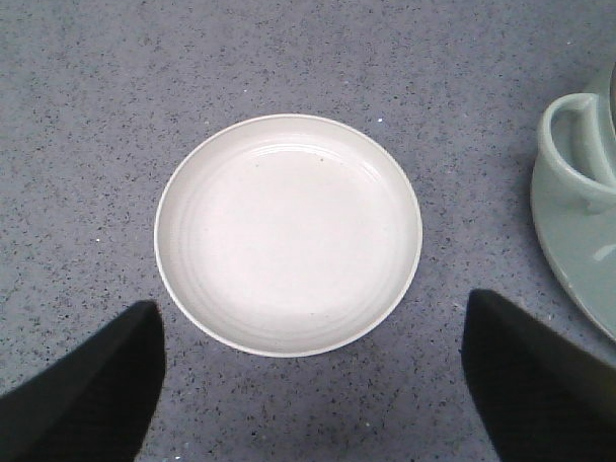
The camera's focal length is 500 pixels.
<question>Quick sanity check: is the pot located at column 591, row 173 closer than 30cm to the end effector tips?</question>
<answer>Yes.</answer>
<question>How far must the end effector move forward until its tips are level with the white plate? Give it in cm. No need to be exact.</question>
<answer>Roughly 26cm.</answer>
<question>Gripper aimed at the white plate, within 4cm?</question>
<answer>No.</answer>
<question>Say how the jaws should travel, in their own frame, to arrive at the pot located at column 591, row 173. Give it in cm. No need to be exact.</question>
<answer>Right: 16cm / down: 2cm / forward: 18cm.</answer>
